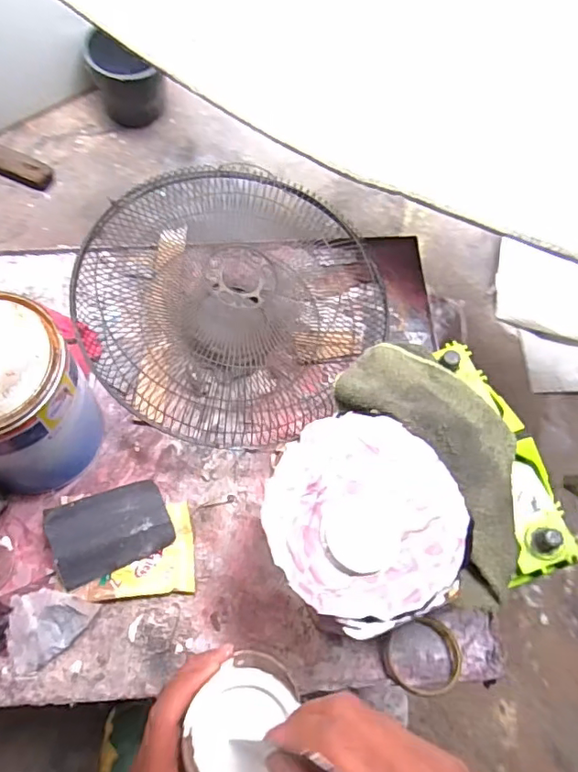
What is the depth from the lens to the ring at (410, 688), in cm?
59.9
